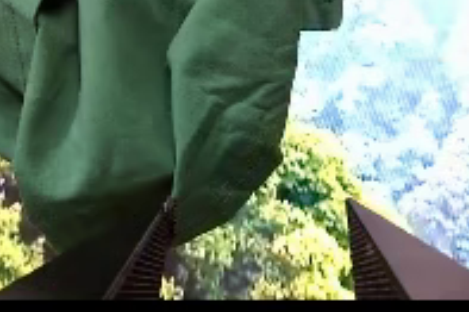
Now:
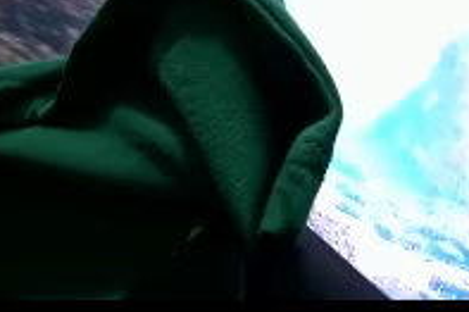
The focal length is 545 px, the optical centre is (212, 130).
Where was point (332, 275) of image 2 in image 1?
on the gripper
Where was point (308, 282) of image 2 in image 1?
on the gripper
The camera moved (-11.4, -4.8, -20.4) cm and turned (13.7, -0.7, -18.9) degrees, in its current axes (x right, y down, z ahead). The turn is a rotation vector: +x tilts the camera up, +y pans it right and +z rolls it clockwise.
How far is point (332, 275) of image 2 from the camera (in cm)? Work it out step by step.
Same point in image 1: it moves with the camera, so can't triangulate
Estimated depth ≈ 11.5 cm
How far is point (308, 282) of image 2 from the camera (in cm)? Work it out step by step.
Same point in image 1: it moves with the camera, so can't triangulate
Estimated depth ≈ 11.0 cm
